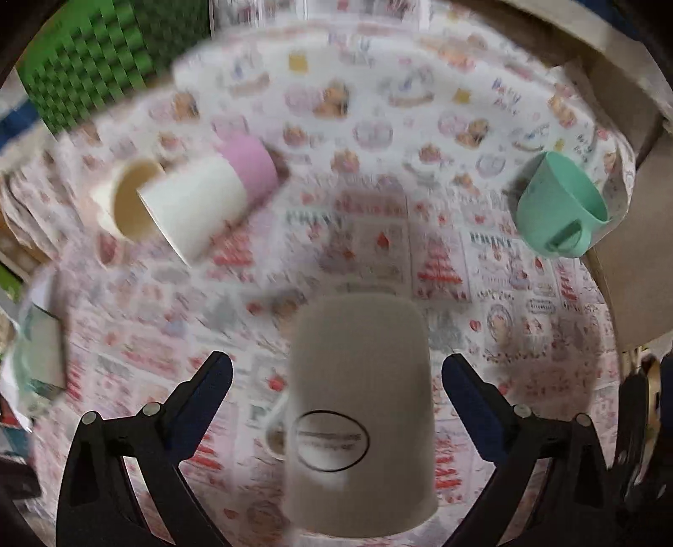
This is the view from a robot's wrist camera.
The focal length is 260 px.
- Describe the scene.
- Several cups and mugs lie on a busily printed cloth, including a green one, a white and pink one, and a pale one with an oval label. Two dark gripper fingers reach in from the bottom, on either side of the pale one. Other items are partly visible around the edges.
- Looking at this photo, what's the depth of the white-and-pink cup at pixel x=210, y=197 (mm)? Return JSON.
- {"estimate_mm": 169}
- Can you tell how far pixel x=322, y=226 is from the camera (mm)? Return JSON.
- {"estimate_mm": 224}
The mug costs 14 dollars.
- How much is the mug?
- 14 dollars
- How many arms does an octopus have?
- Eight
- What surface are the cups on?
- A cloth with colourful prints
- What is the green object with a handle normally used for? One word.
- Drinking
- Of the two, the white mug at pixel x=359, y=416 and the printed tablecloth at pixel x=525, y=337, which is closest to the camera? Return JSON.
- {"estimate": "white mug"}
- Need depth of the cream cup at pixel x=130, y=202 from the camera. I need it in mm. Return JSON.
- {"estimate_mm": 177}
